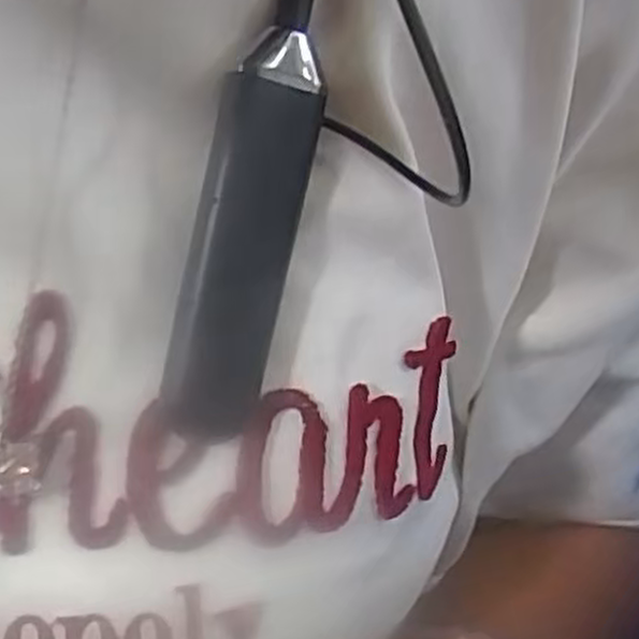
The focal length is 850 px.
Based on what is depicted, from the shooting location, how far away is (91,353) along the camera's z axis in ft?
0.508

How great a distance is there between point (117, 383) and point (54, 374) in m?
0.012

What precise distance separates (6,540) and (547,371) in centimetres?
12.6

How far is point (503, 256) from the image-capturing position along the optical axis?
18.2cm

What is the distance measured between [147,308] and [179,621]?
59 mm

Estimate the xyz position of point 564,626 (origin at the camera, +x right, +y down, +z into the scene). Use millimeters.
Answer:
(70, 88, 243)

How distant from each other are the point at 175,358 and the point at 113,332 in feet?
0.047

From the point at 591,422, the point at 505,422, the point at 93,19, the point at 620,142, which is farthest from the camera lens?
the point at 591,422

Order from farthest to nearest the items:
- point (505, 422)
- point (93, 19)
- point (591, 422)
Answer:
point (591, 422) > point (505, 422) > point (93, 19)

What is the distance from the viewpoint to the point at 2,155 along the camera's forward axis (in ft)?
0.472

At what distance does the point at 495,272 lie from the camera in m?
0.184

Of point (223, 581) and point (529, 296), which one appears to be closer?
point (223, 581)

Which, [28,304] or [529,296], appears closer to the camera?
[28,304]

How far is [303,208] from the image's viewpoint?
0.152 metres

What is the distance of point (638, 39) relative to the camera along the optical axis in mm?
175

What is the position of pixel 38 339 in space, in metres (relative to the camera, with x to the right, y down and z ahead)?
(-0.052, 0.004, 0.154)

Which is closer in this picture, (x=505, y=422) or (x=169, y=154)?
(x=169, y=154)

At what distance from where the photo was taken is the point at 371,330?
0.162 metres

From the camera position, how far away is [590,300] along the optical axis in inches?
7.65

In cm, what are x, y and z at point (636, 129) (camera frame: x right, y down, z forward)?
(6.7, -4.0, 18.3)

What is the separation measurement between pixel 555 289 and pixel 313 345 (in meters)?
0.068

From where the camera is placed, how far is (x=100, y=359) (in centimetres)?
15.5

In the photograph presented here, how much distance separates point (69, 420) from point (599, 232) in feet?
0.392
